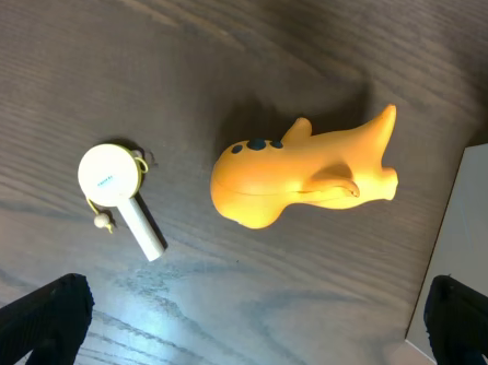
Input: To put the yellow toy where the short handle is, should it go right or left in the photo?
Output: Left.
Input: i'm wondering: would 0.36m forward leave the fingertips short of the short handle?
Output: No.
